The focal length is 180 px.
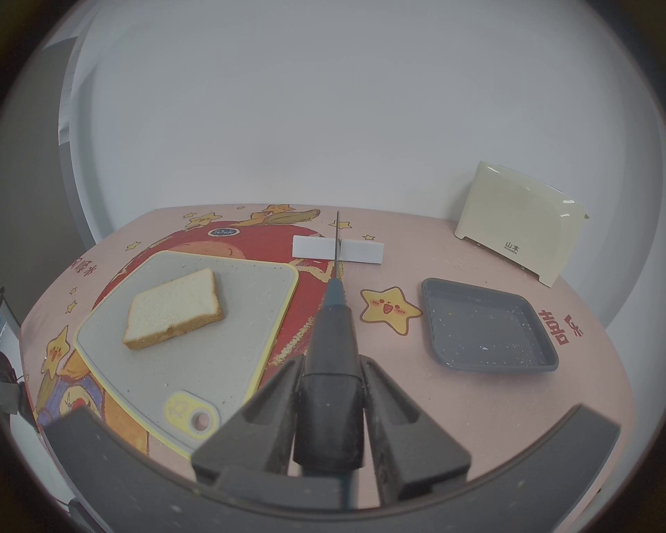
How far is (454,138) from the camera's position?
27.8 cm

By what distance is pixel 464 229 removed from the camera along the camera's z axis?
28.0 cm

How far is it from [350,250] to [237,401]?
0.178 meters

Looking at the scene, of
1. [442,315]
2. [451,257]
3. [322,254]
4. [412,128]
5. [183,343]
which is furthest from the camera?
[412,128]

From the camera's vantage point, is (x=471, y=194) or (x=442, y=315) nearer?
(x=442, y=315)

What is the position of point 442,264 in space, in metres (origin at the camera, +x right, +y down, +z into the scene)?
(0.148, -0.004, 0.220)

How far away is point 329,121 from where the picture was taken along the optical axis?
0.291 m

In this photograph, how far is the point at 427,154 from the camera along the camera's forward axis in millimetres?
307

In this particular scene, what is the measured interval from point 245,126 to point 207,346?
0.414 meters

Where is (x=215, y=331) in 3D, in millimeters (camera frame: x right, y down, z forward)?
(-93, 51, 123)

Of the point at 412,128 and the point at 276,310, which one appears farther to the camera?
the point at 412,128

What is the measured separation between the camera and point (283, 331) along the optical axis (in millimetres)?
133

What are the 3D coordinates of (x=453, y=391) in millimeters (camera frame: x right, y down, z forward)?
(83, 86, 94)

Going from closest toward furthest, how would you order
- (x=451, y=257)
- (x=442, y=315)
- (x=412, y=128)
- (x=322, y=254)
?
(x=442, y=315), (x=322, y=254), (x=451, y=257), (x=412, y=128)

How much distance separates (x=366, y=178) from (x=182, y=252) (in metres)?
0.359

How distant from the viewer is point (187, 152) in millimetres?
322

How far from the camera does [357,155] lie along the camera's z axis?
32.5 centimetres

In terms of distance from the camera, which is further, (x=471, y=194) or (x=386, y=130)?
(x=386, y=130)

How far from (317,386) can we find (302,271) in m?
0.141

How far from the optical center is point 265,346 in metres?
0.118

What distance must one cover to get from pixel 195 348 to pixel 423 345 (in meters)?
0.175

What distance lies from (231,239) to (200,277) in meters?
0.110

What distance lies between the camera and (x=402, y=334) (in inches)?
5.30
